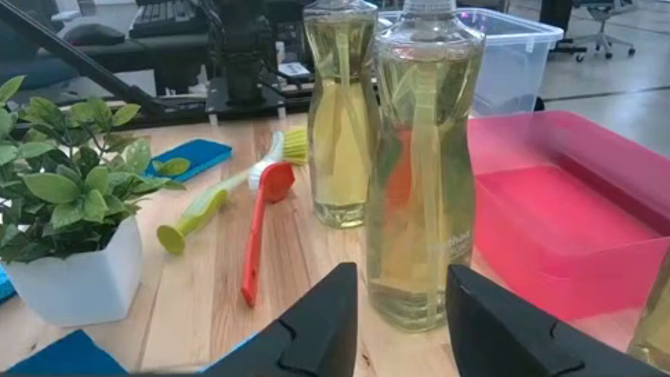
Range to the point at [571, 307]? The camera is 31.3 cm from the point at [571, 307].
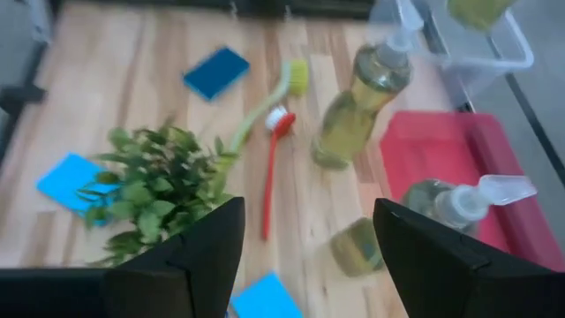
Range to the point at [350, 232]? The camera is 35.7 cm from the point at [350, 232].
